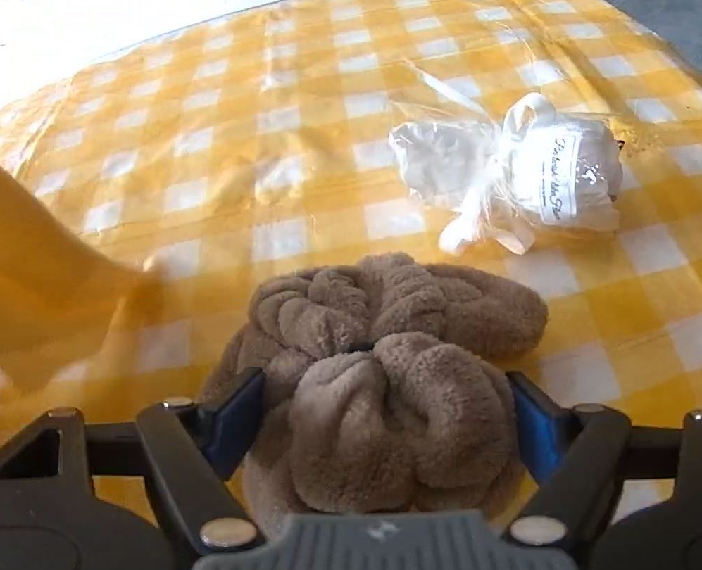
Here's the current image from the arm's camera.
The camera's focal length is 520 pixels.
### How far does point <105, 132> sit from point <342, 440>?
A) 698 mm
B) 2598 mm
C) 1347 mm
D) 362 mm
D

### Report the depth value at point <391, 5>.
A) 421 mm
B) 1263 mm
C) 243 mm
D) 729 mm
A

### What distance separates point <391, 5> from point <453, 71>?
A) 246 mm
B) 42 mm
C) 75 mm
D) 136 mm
D

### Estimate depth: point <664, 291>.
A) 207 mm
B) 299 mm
A

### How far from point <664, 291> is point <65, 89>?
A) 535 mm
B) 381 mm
A

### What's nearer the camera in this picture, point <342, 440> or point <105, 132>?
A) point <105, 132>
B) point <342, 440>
B

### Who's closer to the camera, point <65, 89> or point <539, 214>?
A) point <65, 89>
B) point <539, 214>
B

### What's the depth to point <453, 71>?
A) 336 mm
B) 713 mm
A

